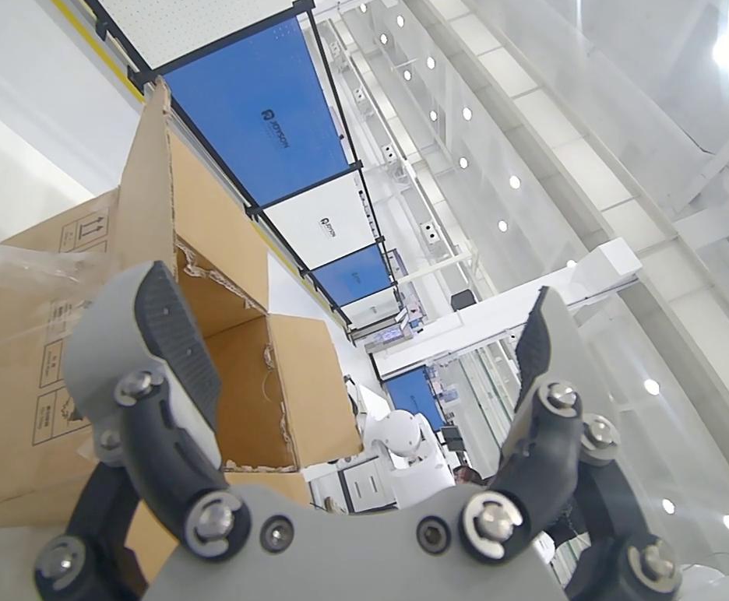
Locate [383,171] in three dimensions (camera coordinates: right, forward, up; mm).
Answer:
(364, 6772, 2398)

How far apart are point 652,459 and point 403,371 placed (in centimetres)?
374.2

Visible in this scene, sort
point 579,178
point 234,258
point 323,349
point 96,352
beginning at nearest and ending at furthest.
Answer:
point 96,352 < point 234,258 < point 323,349 < point 579,178

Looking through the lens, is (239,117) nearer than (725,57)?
Yes

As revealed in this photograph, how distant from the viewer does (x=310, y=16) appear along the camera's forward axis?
207.9 centimetres

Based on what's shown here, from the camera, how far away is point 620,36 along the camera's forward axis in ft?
13.145

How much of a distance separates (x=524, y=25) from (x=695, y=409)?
5.681m

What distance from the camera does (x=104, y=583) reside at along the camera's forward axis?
0.215ft

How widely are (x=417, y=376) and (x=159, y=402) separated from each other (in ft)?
21.742

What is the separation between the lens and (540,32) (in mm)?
4879

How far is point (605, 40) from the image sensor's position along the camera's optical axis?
13.758 feet

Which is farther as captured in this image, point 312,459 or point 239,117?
point 239,117

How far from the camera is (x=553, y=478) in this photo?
0.229ft

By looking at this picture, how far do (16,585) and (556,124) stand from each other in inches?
246.36

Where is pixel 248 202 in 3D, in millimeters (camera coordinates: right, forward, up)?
(-1058, 3301, 899)

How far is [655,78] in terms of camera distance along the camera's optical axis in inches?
153.49

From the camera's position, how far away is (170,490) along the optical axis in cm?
6.7

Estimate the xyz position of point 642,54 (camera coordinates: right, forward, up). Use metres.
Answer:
(3.168, 3.886, 2.780)

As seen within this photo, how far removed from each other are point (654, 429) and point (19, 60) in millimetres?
7041

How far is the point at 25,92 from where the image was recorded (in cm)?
121.8

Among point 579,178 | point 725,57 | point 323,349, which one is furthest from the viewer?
point 579,178

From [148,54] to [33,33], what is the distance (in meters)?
0.743

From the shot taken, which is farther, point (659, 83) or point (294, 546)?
point (659, 83)
